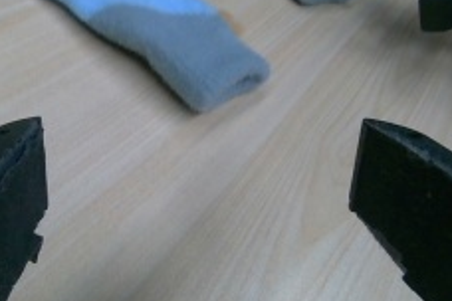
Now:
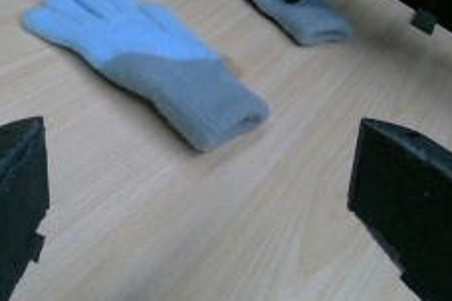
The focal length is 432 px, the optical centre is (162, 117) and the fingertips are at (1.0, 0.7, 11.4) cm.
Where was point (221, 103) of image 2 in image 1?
[219, 61]
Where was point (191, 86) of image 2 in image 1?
[187, 42]
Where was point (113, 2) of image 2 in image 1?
out of view
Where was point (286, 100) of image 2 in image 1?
[287, 59]
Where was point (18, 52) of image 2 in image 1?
out of view
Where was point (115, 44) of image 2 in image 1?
out of view
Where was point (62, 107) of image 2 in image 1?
[46, 62]
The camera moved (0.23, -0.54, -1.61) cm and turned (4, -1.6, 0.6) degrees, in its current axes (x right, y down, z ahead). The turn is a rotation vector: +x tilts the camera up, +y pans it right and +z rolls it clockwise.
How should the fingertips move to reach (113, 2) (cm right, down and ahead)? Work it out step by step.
In image 1: out of view, so can't triangulate
Depth by eye ≈ 25.2 cm
Right of the camera = (x − centre x) × depth / focal length = (113 − 162) × 25.2 / 432 = -2.9 cm
Down from the camera = (y − centre y) × depth / focal length = (2 − 117) × 25.2 / 432 = -6.7 cm
From the fingertips = (right, down, depth) − fingertips = (-2.9, -6.7, 25.2) − (1.0, 0.7, 11.4) = (-3.9, -7.4, 13.8) cm
Between the fingers? no
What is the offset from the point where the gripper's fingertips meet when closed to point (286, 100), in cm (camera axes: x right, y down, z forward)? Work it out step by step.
In image 1: (287, 59)
Lens distortion: small
Without the rotation = (287, 59) rotated by (-4, 1.6, -0.6) degrees = (299, 88)
Shift in x = 299 − 286 = 13 px
Pixels from centre = 299 − 162 = 137 px
Depth = (focal length × move right − pixels from centre × move ahead) / shift = (432 × 0.23 − 137 × (-1.61)) / 13 = (99.36 − (-220.57)) / 13 = 319.93 / 13 = 24.6 cm
Right of the camera = (x − centre x) × depth / focal length = (286 − 162) × 24.6 / 432 = 7.1 cm
Down from the camera = (y − centre y) × depth / focal length = (100 − 117) × 24.6 / 432 = -1.0 cm
From the fingertips = (right, down, depth) − fingertips = (7.1, -1.0, 24.6) − (1.0, 0.7, 11.4) = (6.1, -1.7, 13.2) cm
Between the fingers? no
